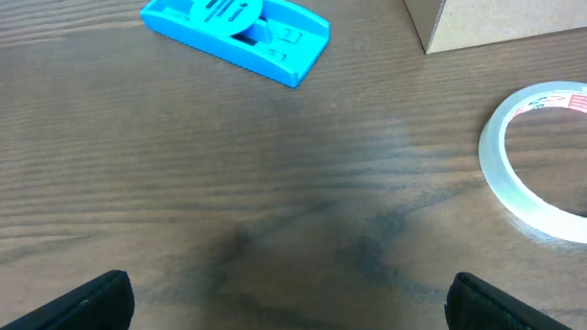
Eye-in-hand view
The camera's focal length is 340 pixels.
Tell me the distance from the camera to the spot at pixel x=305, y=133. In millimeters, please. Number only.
218
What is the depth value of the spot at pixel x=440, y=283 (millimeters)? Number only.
172
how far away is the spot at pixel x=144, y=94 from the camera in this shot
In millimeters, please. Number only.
246
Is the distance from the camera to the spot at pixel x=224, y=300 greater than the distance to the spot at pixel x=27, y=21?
no
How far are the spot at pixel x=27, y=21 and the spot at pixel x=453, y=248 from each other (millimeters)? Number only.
386
